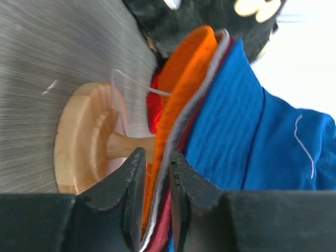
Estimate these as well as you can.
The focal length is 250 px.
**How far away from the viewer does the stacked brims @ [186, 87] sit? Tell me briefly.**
The stacked brims @ [186, 87] lies at roughly 189 millimeters from the camera.

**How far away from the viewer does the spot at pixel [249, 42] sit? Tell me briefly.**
The spot at pixel [249, 42] lies at roughly 500 millimeters from the camera.

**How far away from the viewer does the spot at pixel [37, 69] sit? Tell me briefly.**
The spot at pixel [37, 69] lies at roughly 201 millimeters from the camera.

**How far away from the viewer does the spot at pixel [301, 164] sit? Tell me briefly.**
The spot at pixel [301, 164] lies at roughly 199 millimeters from the camera.

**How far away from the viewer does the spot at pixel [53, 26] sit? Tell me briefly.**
The spot at pixel [53, 26] lies at roughly 216 millimeters from the camera.

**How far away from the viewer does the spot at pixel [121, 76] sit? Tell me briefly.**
The spot at pixel [121, 76] lies at roughly 386 millimeters from the camera.

